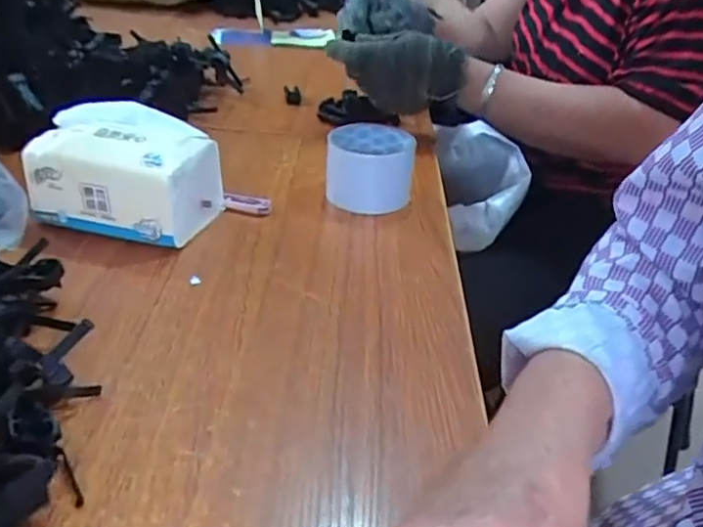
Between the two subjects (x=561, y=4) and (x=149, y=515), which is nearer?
(x=149, y=515)

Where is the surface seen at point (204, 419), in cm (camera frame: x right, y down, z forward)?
(-8.5, 9.1, 37.7)

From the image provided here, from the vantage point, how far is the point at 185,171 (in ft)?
1.678

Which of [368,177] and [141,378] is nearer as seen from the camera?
[141,378]

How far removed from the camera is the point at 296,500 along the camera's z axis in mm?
332

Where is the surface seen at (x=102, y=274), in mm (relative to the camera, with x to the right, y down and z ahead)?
(-190, 8, 496)

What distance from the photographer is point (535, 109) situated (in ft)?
2.255

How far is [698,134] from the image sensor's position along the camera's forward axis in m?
0.283

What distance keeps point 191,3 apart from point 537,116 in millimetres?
923

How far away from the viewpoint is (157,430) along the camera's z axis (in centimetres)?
36.6

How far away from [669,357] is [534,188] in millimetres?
526

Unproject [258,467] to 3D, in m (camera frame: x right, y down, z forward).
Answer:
(-0.050, 0.111, 0.350)

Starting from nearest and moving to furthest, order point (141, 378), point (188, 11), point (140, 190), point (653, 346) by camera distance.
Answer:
1. point (653, 346)
2. point (141, 378)
3. point (140, 190)
4. point (188, 11)

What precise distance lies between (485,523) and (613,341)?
0.124 meters

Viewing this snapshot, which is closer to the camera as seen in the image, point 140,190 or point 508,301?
point 140,190

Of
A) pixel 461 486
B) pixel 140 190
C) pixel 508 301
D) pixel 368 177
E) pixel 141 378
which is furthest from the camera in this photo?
pixel 508 301

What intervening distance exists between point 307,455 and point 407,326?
0.133 metres

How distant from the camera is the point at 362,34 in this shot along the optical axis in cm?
72.4

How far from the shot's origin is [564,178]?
0.803 metres

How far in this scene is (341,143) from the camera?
609 mm

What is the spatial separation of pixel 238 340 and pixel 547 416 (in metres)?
0.242

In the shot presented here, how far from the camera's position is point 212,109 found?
813 mm

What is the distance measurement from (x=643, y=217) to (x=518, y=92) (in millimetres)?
410
